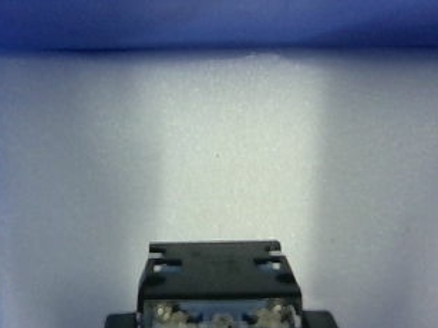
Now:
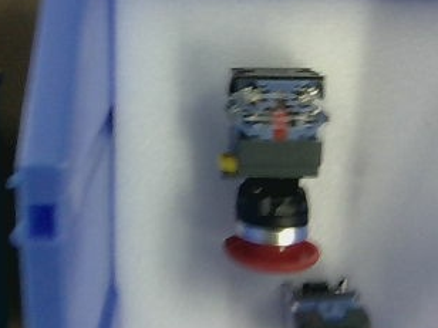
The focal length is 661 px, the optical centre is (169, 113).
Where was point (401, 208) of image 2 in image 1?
out of view
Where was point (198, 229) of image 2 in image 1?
out of view
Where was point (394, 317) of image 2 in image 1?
out of view
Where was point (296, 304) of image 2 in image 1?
out of view
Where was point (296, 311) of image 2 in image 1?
out of view
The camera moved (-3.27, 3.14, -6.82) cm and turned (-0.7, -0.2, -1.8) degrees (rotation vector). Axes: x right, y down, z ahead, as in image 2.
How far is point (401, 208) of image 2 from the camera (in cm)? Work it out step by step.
Same point in image 1: out of view, so can't triangulate
Depth ≈ 28.4 cm
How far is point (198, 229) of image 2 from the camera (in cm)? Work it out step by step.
Same point in image 1: out of view, so can't triangulate
Depth ≈ 28.7 cm
